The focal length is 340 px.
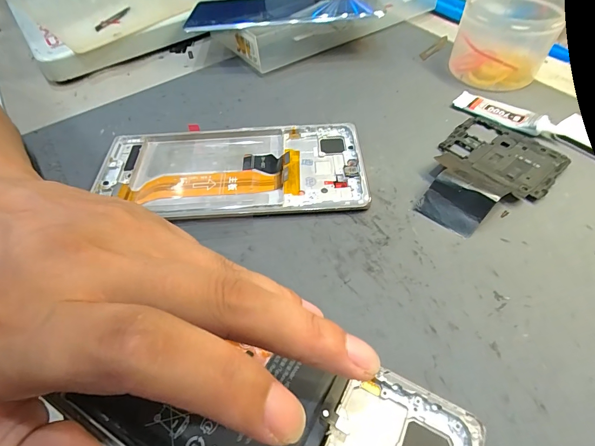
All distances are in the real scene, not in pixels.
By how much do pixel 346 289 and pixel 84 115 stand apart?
0.235 m

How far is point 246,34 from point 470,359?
0.839 ft

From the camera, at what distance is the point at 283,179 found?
19.5cm

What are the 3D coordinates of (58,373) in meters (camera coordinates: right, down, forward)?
(-0.053, 0.033, 0.075)

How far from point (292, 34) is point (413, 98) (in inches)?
4.18

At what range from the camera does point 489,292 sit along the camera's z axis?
6.14 inches

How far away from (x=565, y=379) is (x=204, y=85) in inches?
11.12

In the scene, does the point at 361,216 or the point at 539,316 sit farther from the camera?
the point at 361,216

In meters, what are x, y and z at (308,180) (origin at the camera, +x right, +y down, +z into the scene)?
(0.006, -0.025, 0.200)

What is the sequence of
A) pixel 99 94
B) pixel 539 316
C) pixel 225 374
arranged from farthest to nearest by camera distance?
pixel 99 94
pixel 539 316
pixel 225 374

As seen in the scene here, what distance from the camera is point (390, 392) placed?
13.0 centimetres

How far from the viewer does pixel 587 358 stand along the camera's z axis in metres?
0.137

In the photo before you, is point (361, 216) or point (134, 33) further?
point (134, 33)

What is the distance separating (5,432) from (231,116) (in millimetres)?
204

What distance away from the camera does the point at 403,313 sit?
15.2cm

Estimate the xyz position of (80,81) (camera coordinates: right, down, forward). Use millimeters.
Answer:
(-187, -122, 294)

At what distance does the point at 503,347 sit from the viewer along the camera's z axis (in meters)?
0.141

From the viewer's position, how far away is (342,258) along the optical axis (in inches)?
6.71

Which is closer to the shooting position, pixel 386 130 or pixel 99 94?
pixel 386 130

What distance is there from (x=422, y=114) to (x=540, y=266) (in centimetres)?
12.4

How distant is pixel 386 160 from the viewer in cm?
21.0

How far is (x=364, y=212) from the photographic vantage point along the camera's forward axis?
0.186 meters

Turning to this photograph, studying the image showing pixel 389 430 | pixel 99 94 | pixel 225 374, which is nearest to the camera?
pixel 225 374
